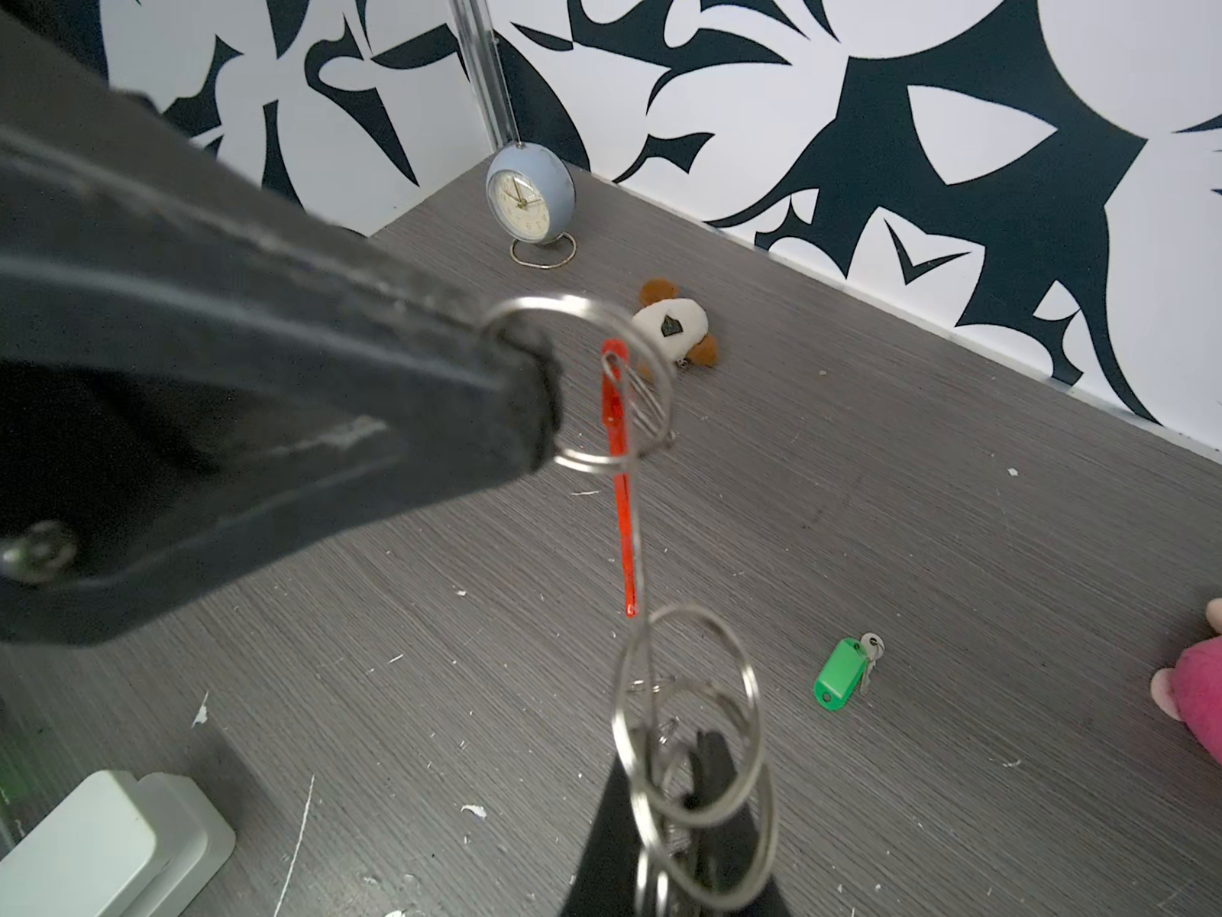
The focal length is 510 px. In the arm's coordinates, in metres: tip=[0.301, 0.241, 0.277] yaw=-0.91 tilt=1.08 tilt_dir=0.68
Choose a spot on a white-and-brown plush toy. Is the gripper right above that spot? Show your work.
White-and-brown plush toy: pixel (670, 316)
Spot straight below the gripper: (698, 817)
Error right in the picture ≈ -0.014 m
Error up in the picture ≈ 0.368 m
Picture right, in the arm's axes = (cos(yaw), sin(yaw)) = (cos(-0.91), sin(-0.91)) = (0.614, -0.790)
Picture up, in the arm's axes = (-sin(yaw), cos(yaw)) = (0.790, 0.614)
Move = error right * picture right + error up * picture up = -0.014 * (0.614, -0.790) + 0.368 * (0.790, 0.614) = (0.282, 0.237) m
New position = tip + move = (0.301, 0.241) + (0.282, 0.237) = (0.583, 0.478) m
Distance to move = sqrt(0.282^2 + 0.237^2) = 0.368 m
Lined up (within 0.02 m)? 0.368 >= 0.02, so no
